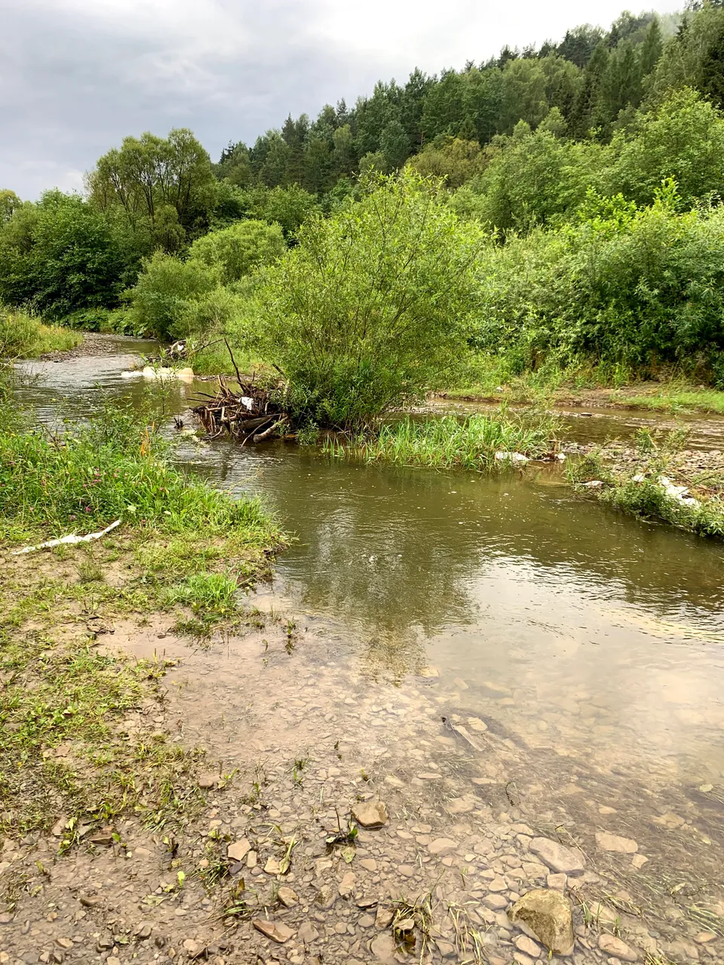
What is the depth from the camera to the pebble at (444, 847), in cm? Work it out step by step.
Opposite edges: (427, 848), (457, 845)
Physical size across the line of sight ≈ 16.7 cm
Size in the image = √((457 − 427)² + (848 − 845)²) = 30 px
Focal length ≈ 570 px
Depth = focal length × physical size / size in the image = 570 × 16.7 / 30 = 317.3 cm
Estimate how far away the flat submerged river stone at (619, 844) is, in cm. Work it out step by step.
Opposite edges: (595, 838), (637, 850)
Physical size across the line of sight ≈ 25.0 cm
Size in the image = √((637 − 595)² + (850 − 838)²) = 44 px
Depth = focal length × physical size / size in the image = 570 × 25.0 / 44 = 323.9 cm
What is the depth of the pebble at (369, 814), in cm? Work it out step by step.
Opposite edges: (351, 813), (387, 813)
Physical size across the line of sight ≈ 20.7 cm
Size in the image = 387 − 351 = 36 px
Depth = focal length × physical size / size in the image = 570 × 20.7 / 36 = 327.8 cm
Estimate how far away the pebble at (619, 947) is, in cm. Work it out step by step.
Opposite edges: (598, 938), (637, 958)
Physical size across the line of sight ≈ 20.1 cm
Size in the image = √((637 − 598)² + (958 − 938)²) = 44 px
Depth = focal length × physical size / size in the image = 570 × 20.1 / 44 = 260.4 cm
